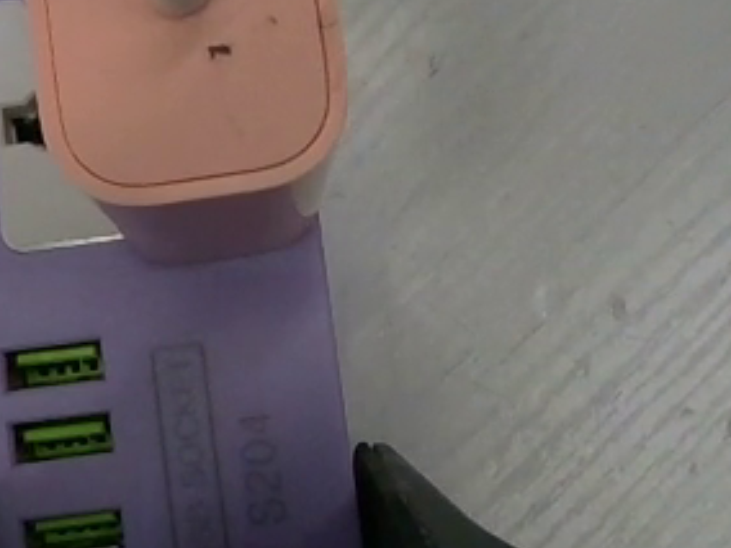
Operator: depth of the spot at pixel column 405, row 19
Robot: ~6.4 inches
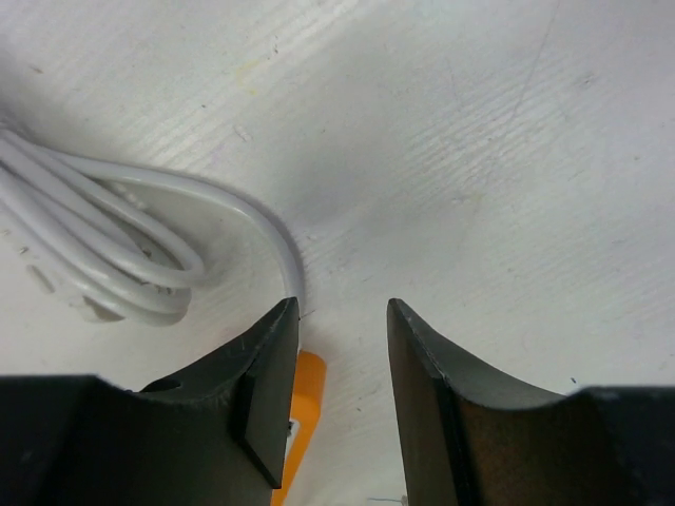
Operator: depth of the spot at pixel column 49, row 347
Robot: ~8.4 inches
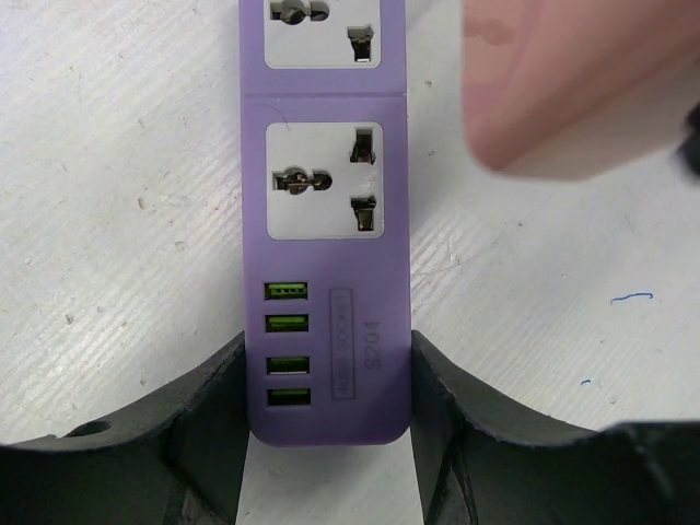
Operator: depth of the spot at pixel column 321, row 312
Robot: ~4.8 inches
